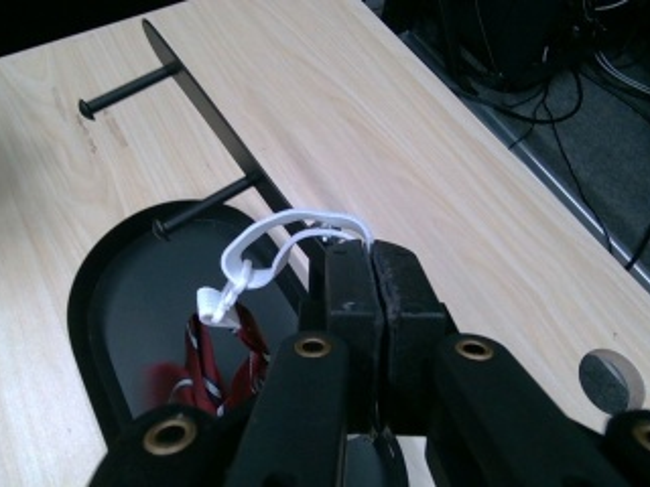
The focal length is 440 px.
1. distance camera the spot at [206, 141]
approx. 41.0 centimeters
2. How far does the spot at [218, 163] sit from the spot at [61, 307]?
approx. 17.2 centimeters
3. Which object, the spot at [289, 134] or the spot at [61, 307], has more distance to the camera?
the spot at [289, 134]
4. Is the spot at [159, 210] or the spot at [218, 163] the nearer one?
the spot at [159, 210]
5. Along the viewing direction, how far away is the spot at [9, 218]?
approx. 36.1 centimeters
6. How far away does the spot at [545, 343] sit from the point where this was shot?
approx. 34.2 centimeters
